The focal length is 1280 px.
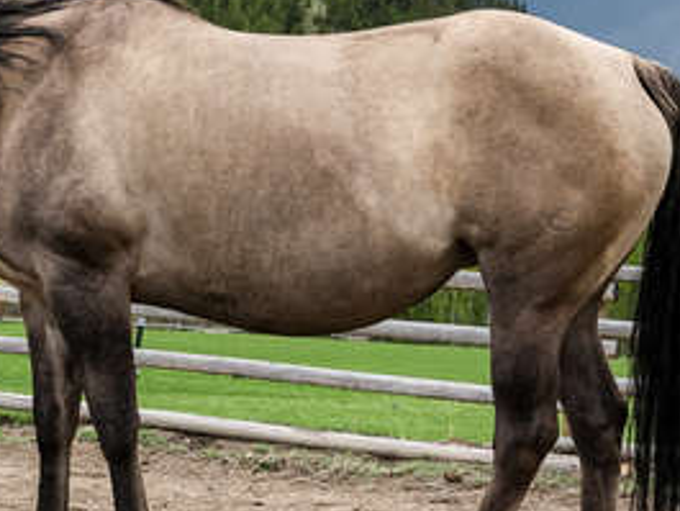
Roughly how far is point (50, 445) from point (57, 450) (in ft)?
0.10

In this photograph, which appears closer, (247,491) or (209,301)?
(209,301)

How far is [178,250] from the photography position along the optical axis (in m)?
3.91

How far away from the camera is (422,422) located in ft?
28.2

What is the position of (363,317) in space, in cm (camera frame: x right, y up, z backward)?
(7, -19, -402)

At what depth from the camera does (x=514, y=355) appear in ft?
12.5

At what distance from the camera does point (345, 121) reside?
3.84m

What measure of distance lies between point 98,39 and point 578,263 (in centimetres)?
166

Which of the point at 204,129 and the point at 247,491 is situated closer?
the point at 204,129

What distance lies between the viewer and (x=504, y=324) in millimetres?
3830

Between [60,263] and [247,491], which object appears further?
[247,491]

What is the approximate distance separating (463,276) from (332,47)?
3.40 metres

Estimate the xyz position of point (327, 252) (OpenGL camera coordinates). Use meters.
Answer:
(-0.04, 0.01, -3.85)

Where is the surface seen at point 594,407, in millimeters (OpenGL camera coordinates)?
(791, -472, -4197)

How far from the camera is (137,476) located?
4.04 m

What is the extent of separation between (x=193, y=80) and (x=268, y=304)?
73 cm

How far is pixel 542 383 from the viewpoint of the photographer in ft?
12.6

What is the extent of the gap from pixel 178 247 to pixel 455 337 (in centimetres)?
361

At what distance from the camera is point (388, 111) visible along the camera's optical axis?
3.84 m

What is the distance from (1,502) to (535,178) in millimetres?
3140

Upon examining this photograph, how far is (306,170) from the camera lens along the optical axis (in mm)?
3832
